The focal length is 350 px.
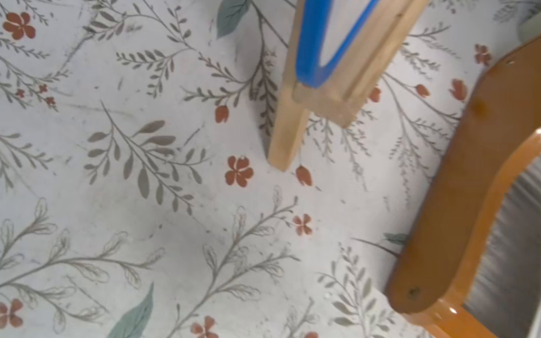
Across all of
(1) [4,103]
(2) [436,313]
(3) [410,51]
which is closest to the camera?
(1) [4,103]

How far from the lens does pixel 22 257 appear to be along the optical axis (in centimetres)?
13.9

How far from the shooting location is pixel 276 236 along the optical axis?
192mm

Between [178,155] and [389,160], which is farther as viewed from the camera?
[389,160]

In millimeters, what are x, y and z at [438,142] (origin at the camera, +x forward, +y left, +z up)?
(258, -108, 14)

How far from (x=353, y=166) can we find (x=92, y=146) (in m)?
0.149

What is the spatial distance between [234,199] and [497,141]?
0.151m

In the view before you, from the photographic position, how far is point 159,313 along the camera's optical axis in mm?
157

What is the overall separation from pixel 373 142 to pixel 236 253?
112 mm

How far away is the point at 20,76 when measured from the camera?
15.8 cm

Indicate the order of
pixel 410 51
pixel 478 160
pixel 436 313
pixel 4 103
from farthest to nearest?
pixel 410 51, pixel 478 160, pixel 436 313, pixel 4 103

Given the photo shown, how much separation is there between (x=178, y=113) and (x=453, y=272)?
0.156m

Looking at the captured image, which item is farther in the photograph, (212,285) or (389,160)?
(389,160)

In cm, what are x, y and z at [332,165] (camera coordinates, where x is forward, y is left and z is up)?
(21.9, -3.4, 0.1)

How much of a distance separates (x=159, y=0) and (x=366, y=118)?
13.9 centimetres

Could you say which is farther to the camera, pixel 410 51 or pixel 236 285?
pixel 410 51

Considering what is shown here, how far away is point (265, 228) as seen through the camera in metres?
0.191

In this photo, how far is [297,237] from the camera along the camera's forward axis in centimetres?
19.8

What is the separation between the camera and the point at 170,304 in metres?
0.160

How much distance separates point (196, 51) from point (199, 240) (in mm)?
98

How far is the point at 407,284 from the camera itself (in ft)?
0.662

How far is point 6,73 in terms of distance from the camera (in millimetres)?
156

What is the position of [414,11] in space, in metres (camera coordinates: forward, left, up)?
(0.142, -0.049, 0.051)
